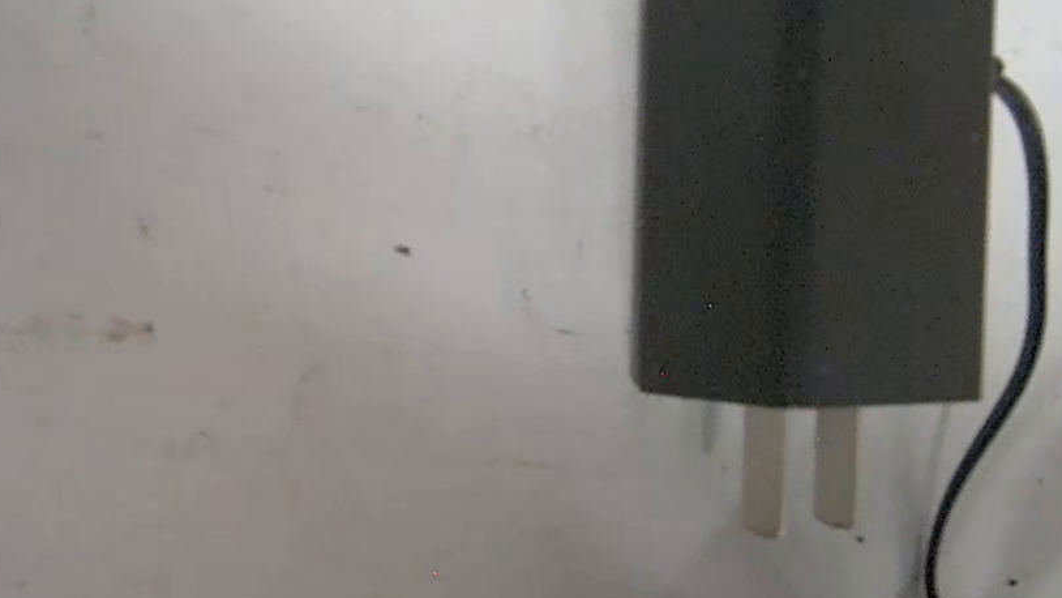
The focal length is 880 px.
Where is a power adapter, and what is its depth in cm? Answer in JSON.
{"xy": [819, 67], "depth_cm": 9.2}
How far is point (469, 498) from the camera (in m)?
0.10
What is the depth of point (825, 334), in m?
0.10
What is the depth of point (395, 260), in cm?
9.7
